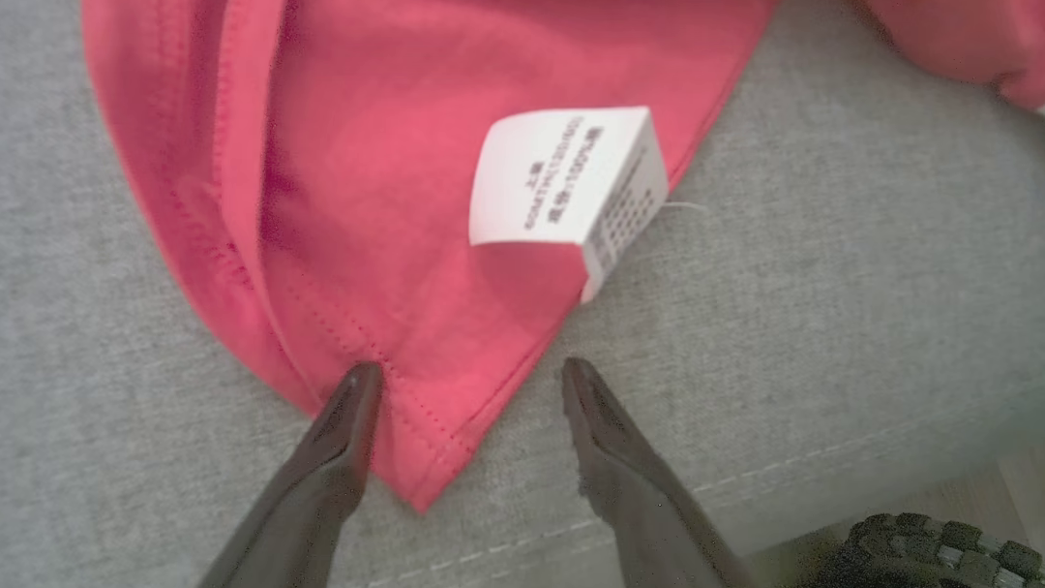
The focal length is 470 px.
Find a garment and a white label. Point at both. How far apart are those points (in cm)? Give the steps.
Garment: pixel (308, 86), depth ≈ 9.2 cm
White label: pixel (570, 178), depth ≈ 7.6 cm
Gap across the image ≈ 5.3 cm
Depth gap = 9.2 - 7.6 = 1.6 cm
Straight-line distance = √(gap across the image² + depth gap²) = √(5.3² + 1.6²) = 5.5 cm
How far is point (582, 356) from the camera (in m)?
0.105
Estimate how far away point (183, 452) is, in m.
0.092
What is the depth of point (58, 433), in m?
0.089
